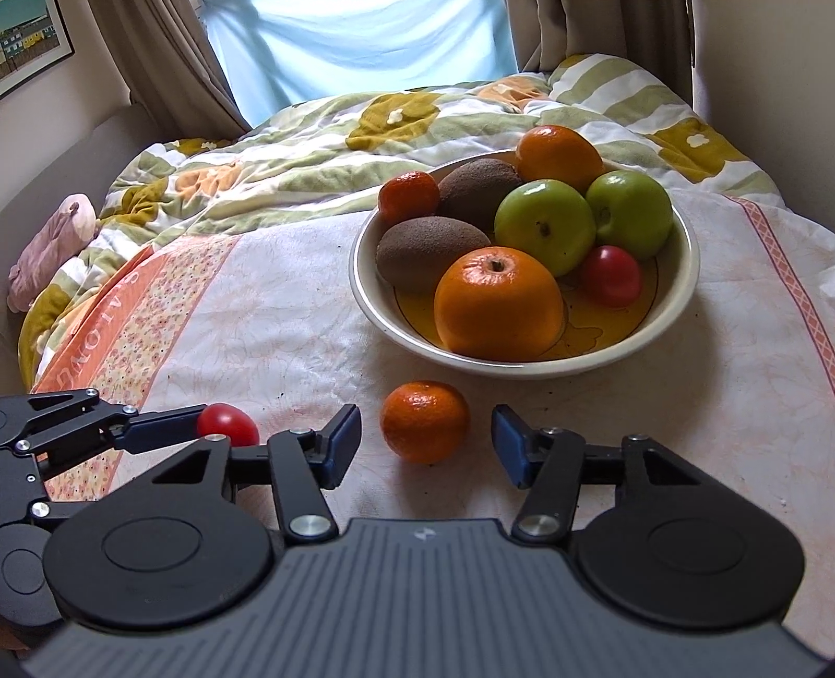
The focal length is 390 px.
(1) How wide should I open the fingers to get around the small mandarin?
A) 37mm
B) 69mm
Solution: A
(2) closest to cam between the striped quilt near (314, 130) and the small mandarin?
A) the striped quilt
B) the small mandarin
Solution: B
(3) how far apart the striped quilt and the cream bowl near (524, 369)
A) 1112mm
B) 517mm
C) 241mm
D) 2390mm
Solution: A
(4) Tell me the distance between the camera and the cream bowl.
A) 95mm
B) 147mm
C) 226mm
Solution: B
